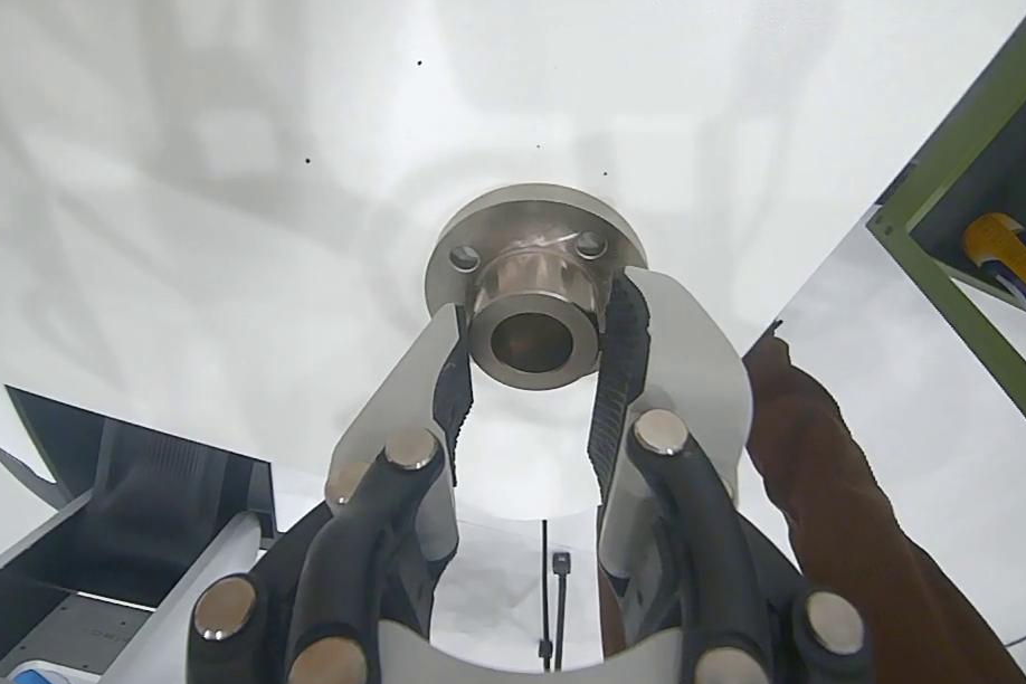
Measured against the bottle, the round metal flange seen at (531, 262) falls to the left in the image.
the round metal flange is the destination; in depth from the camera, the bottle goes closer
